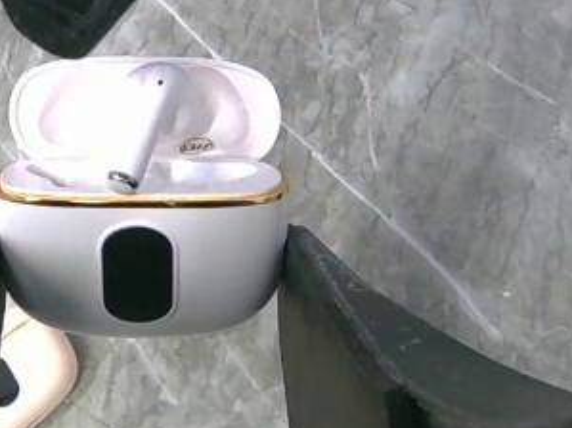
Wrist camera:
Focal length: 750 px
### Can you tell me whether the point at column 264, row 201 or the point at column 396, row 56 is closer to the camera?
The point at column 264, row 201.

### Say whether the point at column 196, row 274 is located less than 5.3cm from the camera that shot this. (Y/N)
N.

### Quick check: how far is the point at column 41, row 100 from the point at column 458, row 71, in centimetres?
21.1cm.

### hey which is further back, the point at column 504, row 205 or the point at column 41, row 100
The point at column 504, row 205.

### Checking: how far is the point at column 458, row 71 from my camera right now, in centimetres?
31.4cm.

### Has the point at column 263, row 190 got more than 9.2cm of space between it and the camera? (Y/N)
Y.

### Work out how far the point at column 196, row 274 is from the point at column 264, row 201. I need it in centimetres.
1.7cm.

